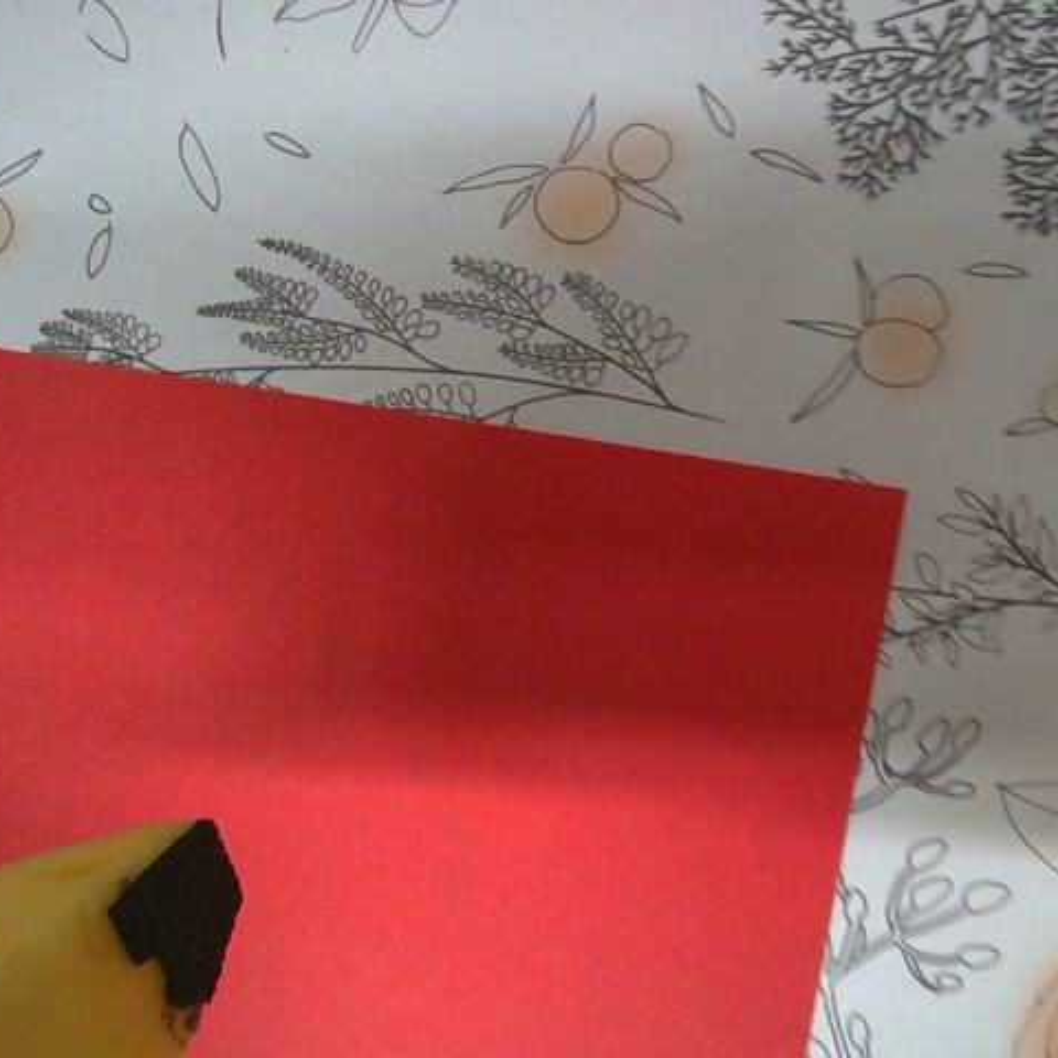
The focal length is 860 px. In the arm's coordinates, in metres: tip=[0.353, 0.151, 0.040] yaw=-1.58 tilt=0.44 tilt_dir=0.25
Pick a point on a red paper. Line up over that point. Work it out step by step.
Red paper: at (508, 699)
Going straight down, the gripper lands at: (674, 781)
Error right in the image: about -0.023 m
Error up in the image: about 0.012 m
Image right, in the arm's axes = (cos(yaw), sin(yaw)) = (cos(-1.58), sin(-1.58)) = (-0.009, -1.000)
Image up, in the arm's axes = (-sin(yaw), cos(yaw)) = (1.000, -0.009)
Move = error right * image right + error up * image up = -0.023 * (-0.009, -1.000) + 0.012 * (1.000, -0.009) = (0.012, 0.023) m
Goal = tip + move = (0.353, 0.151) + (0.012, 0.023) = (0.365, 0.174) m
Distance to move = sqrt(0.012^2 + 0.023^2) = 0.026 m
Already lined up (within 0.02 m)? 0.026 >= 0.02, so no
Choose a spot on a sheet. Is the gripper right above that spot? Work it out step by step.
Sheet: at (986, 254)
Going straight down, the gripper lands at: (674, 781)
Error right in the image: about 0.042 m
Error up in the image: about 0.071 m
Image right, in the arm's axes = (cos(yaw), sin(yaw)) = (cos(-1.58), sin(-1.58)) = (-0.009, -1.000)
Image up, in the arm's axes = (-sin(yaw), cos(yaw)) = (1.000, -0.009)
Move = error right * image right + error up * image up = 0.042 * (-0.009, -1.000) + 0.071 * (1.000, -0.009) = (0.071, -0.043) m
Goal = tip + move = (0.353, 0.151) + (0.071, -0.043) = (0.424, 0.108) m
Distance to move = sqrt(0.071^2 + (-0.043)^2) = 0.083 m
Lined up (within 0.02 m)? 0.083 >= 0.02, so no
